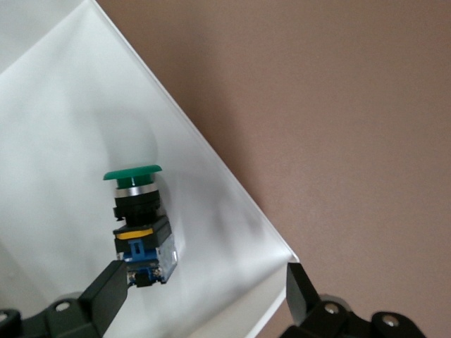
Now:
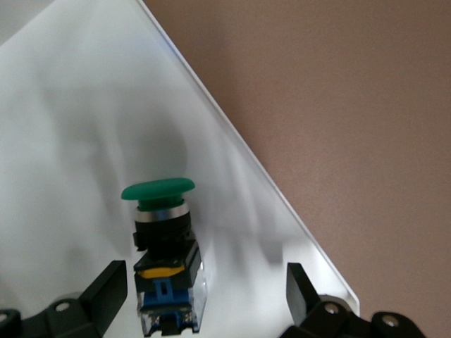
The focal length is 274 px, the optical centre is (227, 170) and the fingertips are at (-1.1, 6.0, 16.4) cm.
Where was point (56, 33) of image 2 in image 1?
[47, 57]
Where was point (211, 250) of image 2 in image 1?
[179, 225]
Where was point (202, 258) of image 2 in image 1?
[172, 230]
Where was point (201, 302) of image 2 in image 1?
[170, 263]
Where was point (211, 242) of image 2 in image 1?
[179, 217]
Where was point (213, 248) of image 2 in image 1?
[181, 222]
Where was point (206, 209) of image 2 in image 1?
[174, 190]
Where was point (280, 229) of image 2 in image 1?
[239, 209]
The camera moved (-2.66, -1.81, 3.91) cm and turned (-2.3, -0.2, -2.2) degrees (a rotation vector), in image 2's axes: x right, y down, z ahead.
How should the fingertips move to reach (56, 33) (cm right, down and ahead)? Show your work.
In image 1: (47, 57)
Lens distortion: small
Without the rotation = (47, 57) rotated by (2.3, 0.2, 2.2) degrees = (50, 37)
Parallax in x = 50 - 56 = -6 px, too small to triangulate
Depth ≈ 16.0 cm
Right of the camera ≈ -10.2 cm
Down from the camera ≈ -8.1 cm
From the fingertips = (right, down, depth) - fingertips = (-10.2, -8.1, 16.0) - (-1.1, 6.0, 16.4) = (-9.1, -14.1, -0.4) cm
Would closing now pinch that exact spot? no
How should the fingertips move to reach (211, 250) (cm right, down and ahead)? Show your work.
In image 1: (179, 225)
Lens distortion: small
Without the rotation = (179, 225) rotated by (2.3, 0.2, 2.2) degrees = (178, 212)
Parallax in y = 212 - 250 = -38 px
Pixels from centre = 212 - 170 = 42 px
Depth = (focal length × move down - pixels from centre × move ahead) / parallax = (274 × (-1.81) - 42 × 3.91) / (-38) = (-495.94 - 164.22) / (-38) = -660.16 / (-38) = 17.4 cm
Right of the camera = (x - centre x) × depth / focal length = (211 - 227) × 17.4 / 274 = -1.0 cm
Down from the camera = (y - centre y) × depth / focal length = (250 - 170) × 17.4 / 274 = 5.1 cm
From the fingertips = (right, down, depth) - fingertips = (-1.0, 5.1, 17.4) - (-1.1, 6.0, 16.4) = (0.1, -0.9, 1.0) cm
Would closing now pinch that exact spot? maybe
